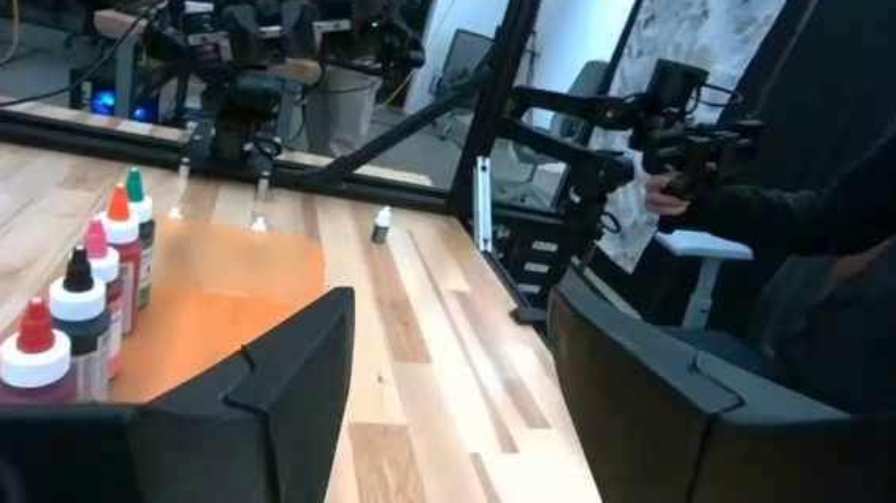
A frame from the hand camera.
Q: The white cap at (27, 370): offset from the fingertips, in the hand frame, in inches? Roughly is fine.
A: Left by 7 in; down by 3 in; forward by 4 in.
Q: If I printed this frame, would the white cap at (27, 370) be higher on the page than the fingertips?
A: No.
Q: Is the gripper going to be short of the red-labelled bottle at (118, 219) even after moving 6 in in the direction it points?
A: Yes.
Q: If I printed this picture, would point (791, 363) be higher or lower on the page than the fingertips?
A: Lower.
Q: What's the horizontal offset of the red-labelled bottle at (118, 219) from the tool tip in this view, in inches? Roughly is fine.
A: Left by 9 in.
